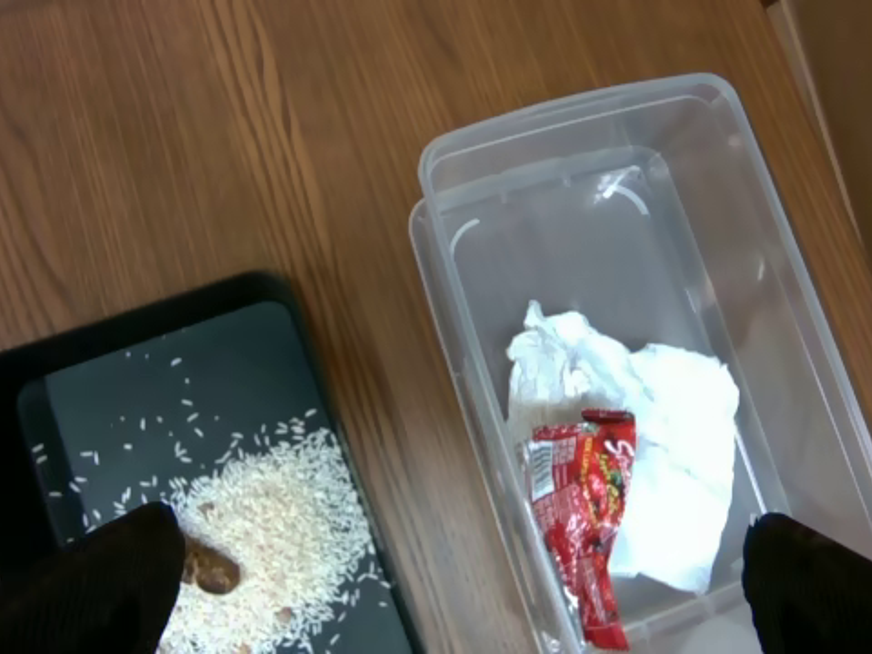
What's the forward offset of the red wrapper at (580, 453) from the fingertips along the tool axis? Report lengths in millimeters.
Around 193 millimeters.
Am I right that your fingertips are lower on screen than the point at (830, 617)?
No.
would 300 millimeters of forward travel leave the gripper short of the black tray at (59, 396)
No.
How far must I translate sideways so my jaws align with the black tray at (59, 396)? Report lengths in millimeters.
Left: 242 millimeters.
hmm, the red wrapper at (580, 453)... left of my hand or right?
Right.
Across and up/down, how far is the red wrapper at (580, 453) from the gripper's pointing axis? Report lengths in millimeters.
Right: 62 millimeters; down: 134 millimeters.
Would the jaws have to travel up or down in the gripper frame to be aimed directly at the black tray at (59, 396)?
Down.
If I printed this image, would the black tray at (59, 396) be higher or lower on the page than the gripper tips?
Higher.
